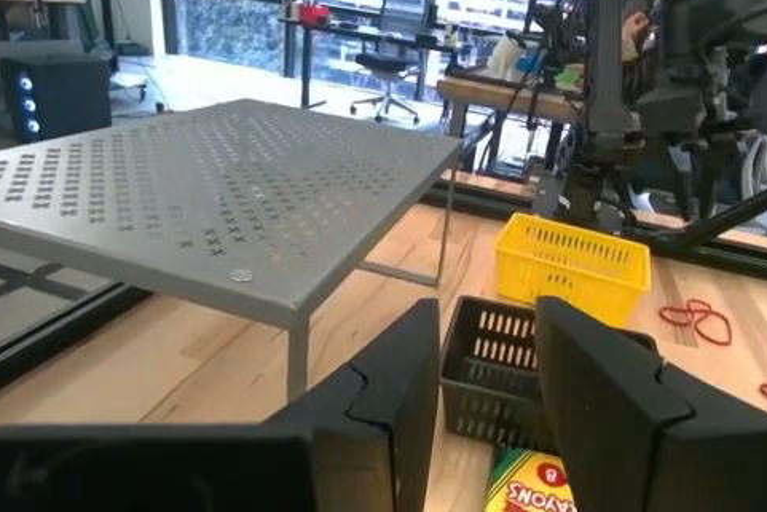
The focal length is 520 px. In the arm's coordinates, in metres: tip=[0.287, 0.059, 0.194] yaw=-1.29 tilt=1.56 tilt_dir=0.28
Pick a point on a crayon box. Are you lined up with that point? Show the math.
Crayon box: pixel (531, 487)
Spot straight below the gripper: below the picture
Offset right in the picture ≈ 0.066 m
Offset up in the picture ≈ 0.138 m
Picture right, in the arm's axes = (cos(yaw), sin(yaw)) = (cos(-1.29), sin(-1.29)) = (0.277, -0.961)
Picture up, in the arm's axes = (-sin(yaw), cos(yaw)) = (0.961, 0.277)
Move = offset right * picture right + offset up * picture up = 0.066 * (0.277, -0.961) + 0.138 * (0.961, 0.277) = (0.151, -0.025) m
New position = tip + move = (0.287, 0.059) + (0.151, -0.025) = (0.438, 0.034) m
Length of the move = sqrt(0.151^2 + (-0.025)^2) = 0.153 m
Lined up (within 0.02 m)? 0.153 >= 0.02, so no
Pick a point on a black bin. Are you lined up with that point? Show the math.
Black bin: pixel (491, 356)
Spot straight below the gripper: below the picture
Offset right in the picture ≈ 0.051 m
Offset up in the picture ≈ 0.263 m
Picture right, in the arm's axes = (cos(yaw), sin(yaw)) = (cos(-1.29), sin(-1.29)) = (0.277, -0.961)
Picture up, in the arm's axes = (-sin(yaw), cos(yaw)) = (0.961, 0.277)
Move = offset right * picture right + offset up * picture up = 0.051 * (0.277, -0.961) + 0.263 * (0.961, 0.277) = (0.267, 0.024) m
New position = tip + move = (0.287, 0.059) + (0.267, 0.024) = (0.554, 0.083) m
Length of the move = sqrt(0.267^2 + 0.024^2) = 0.268 m
Lined up (within 0.02 m)? 0.268 >= 0.02, so no
